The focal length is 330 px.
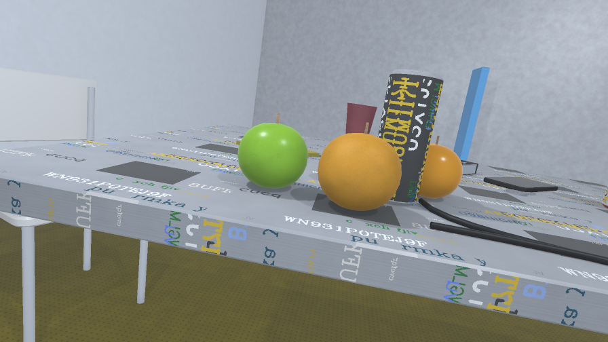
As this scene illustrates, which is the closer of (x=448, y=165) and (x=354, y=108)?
(x=448, y=165)

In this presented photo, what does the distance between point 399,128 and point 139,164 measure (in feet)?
0.883

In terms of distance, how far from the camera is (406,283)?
22.7 centimetres

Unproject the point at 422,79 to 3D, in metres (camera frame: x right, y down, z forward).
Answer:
(0.112, -0.086, 0.314)

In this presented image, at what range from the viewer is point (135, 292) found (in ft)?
4.652

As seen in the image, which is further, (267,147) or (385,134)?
(385,134)

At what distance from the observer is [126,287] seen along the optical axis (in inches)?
56.73

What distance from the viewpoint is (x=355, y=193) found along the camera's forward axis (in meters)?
0.272

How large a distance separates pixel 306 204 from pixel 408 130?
12.4 centimetres

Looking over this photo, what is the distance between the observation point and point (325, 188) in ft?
0.954

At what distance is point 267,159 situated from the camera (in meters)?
0.300

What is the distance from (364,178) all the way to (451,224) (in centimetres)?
10.4

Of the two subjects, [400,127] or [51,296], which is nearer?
[400,127]

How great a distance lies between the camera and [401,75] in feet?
1.058

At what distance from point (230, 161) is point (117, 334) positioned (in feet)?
3.579

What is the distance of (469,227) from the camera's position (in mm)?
298

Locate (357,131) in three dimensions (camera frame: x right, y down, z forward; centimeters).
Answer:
(13.4, -10.0, 83.8)
